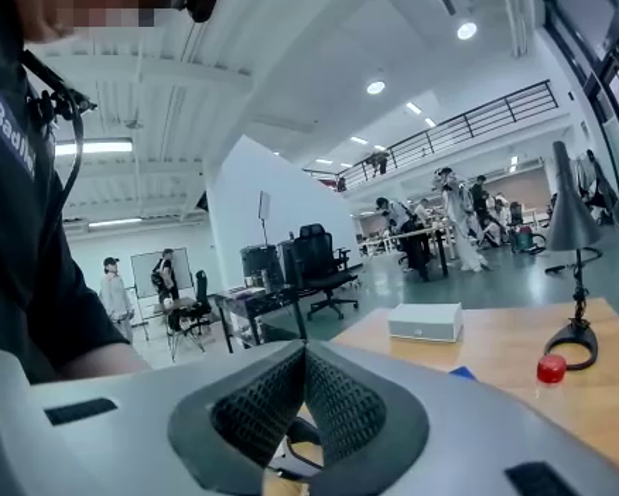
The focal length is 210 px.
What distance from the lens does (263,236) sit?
3560 mm

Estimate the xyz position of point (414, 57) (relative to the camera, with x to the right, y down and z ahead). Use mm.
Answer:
(2060, -3727, 3059)

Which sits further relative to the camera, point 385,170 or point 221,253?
point 385,170

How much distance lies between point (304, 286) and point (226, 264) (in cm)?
135.7

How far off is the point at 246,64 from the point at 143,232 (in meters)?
3.751

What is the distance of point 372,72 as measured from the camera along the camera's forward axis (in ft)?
10.627

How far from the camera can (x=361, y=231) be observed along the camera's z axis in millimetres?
5472

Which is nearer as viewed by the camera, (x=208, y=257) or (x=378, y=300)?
(x=378, y=300)

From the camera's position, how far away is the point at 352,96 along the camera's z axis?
12.396 ft

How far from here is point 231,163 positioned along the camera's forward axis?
10.718ft

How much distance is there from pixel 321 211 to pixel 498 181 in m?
4.501

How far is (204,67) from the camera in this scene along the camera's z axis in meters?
1.415

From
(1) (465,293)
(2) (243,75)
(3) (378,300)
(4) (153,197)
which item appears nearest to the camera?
(2) (243,75)

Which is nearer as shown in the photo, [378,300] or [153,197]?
[378,300]

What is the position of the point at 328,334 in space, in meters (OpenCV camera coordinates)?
(0.182, 0.830, 1.975)

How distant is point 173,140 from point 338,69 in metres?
2.941

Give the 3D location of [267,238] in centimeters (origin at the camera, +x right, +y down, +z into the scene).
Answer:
(-71.4, -16.9, 361.5)

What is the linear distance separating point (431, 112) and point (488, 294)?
193.79 inches

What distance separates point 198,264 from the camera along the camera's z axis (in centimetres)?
429.7

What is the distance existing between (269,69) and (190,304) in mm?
3463

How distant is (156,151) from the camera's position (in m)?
2.473

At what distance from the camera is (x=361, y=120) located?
4496mm

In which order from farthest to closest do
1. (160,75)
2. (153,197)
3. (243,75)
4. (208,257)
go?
(208,257)
(153,197)
(243,75)
(160,75)
